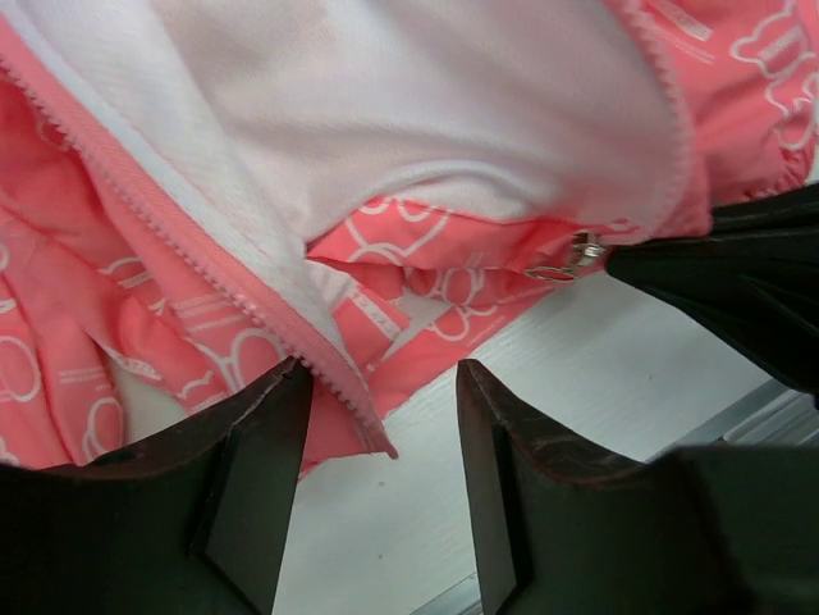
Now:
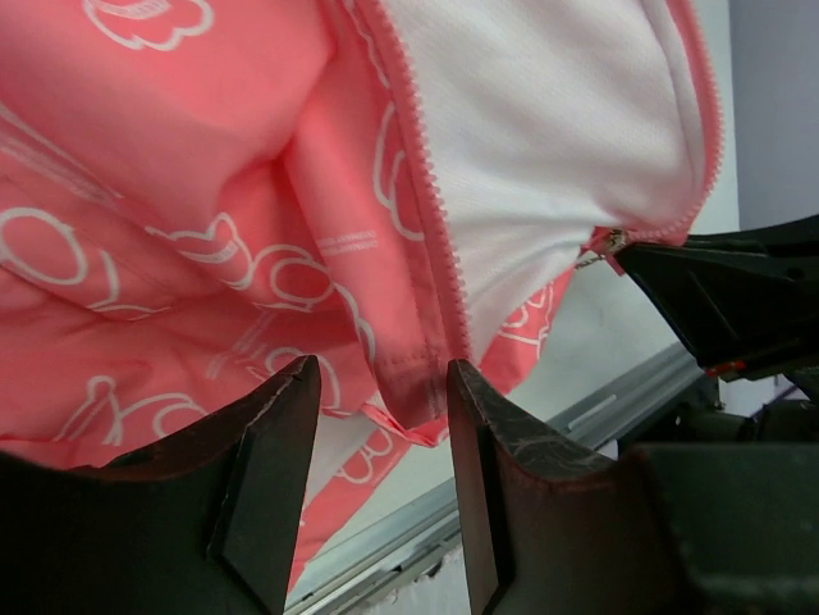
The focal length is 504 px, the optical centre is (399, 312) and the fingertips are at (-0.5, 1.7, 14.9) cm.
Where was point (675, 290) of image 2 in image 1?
[725, 297]
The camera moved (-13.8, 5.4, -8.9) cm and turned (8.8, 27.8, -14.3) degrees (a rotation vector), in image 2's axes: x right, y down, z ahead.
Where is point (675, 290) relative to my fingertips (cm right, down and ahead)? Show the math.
Match in image 1: (725, 297)
Lens distortion: small
With the camera's turn undone = (725, 297) rotated by (-8.8, -27.8, 14.3) degrees = (434, 413)
Disparity in x = 434 − 675 = -241 px
Pixels from centre = 434 − 399 = 35 px
Depth = (focal length × move right − pixels from centre × move ahead) ÷ disparity = (504 × (-13.8) − 35 × (-8.9)) ÷ (-241) = (-6955.2 − (-311.5)) ÷ (-241) = -6643.7 ÷ (-241) = 27.6 cm
Right of the camera = (x − centre x) × depth ÷ focal length = (675 − 399) × 27.6 ÷ 504 = 15.1 cm
Down from the camera = (y − centre y) × depth ÷ focal length = (290 − 312) × 27.6 ÷ 504 = -1.2 cm
From the fingertips = (right, down, depth) − fingertips = (15.1, -1.2, 27.6) − (-0.5, 1.7, 14.9) = (15.6, -2.9, 12.7) cm
Is that point where the fingertips would close? no
